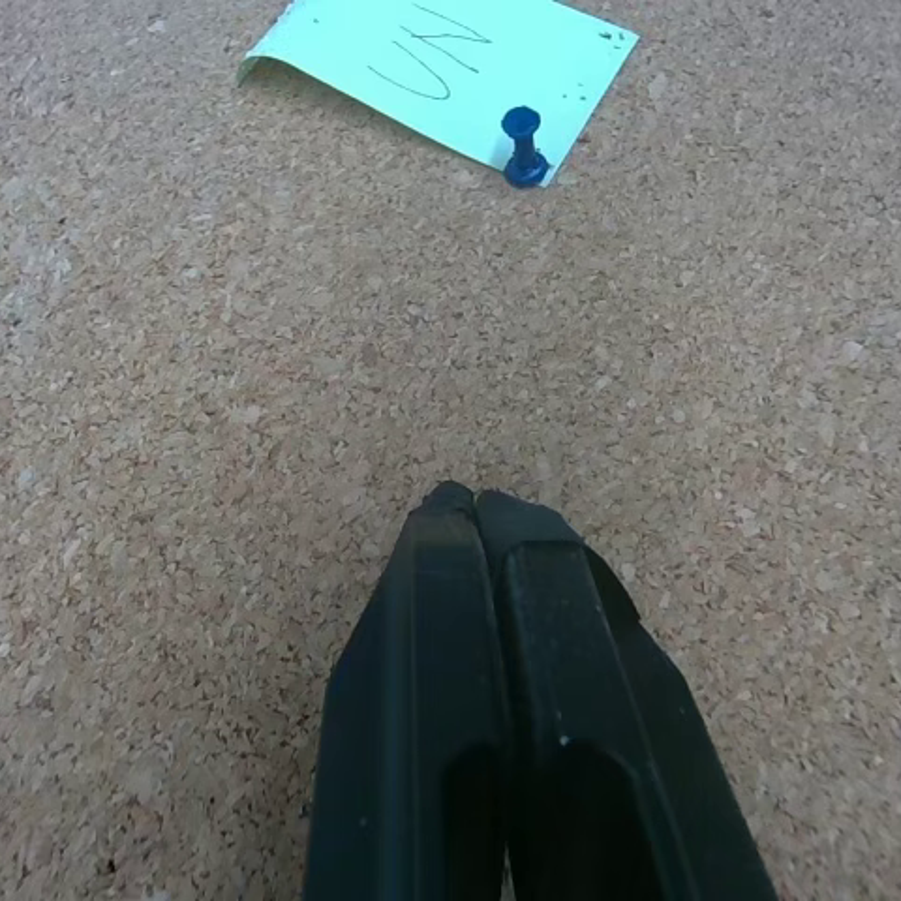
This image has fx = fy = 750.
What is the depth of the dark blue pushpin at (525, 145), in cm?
13.3
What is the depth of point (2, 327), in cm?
13.0
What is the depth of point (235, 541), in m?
0.11
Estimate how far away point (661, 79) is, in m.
0.15
